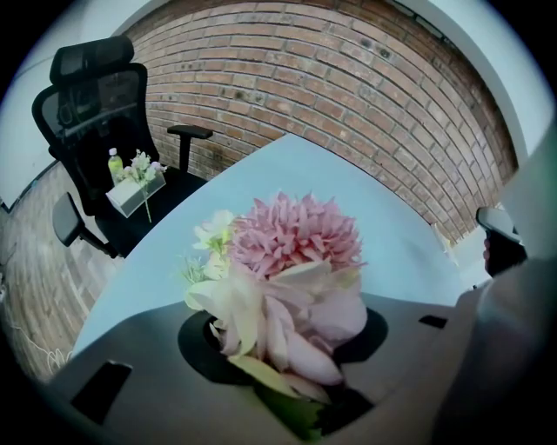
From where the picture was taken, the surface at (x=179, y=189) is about 51.2 cm away.
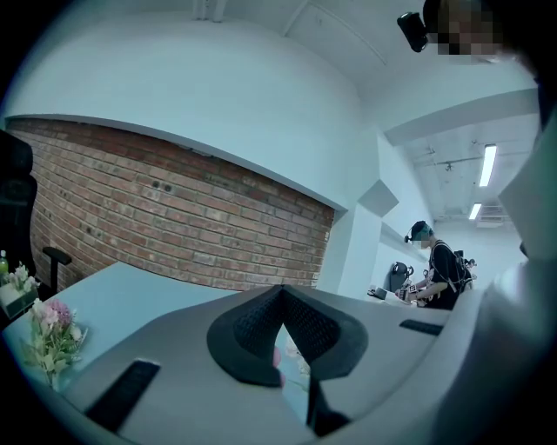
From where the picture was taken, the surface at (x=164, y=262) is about 51.4 cm away.
